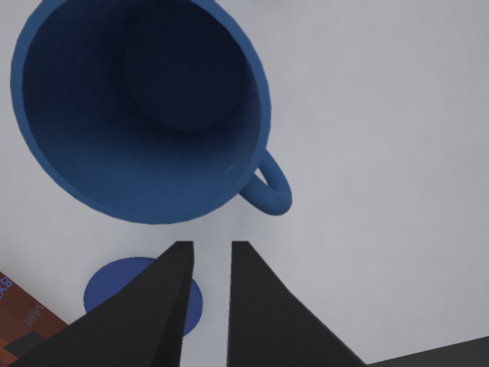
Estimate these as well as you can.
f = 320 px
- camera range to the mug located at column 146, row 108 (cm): 18.8
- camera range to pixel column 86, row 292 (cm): 24.8
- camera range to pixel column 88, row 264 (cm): 24.1
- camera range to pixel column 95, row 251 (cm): 23.6
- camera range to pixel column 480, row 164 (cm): 21.9
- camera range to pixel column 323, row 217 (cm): 23.2
